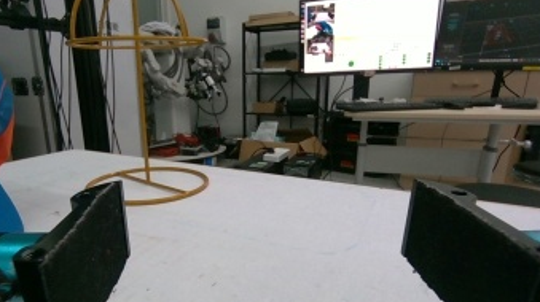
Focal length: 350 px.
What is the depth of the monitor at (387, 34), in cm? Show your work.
Physical size ≈ 59.2 cm
Opposite edges: (300, 34), (435, 34)
Size in pixels = 435 - 300 = 135 px
Depth = focal length * physical size / size in pixels = 350 * 59.2 / 135 = 153.5 cm
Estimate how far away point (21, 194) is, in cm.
43.5
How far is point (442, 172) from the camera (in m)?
1.74
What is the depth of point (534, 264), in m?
0.06
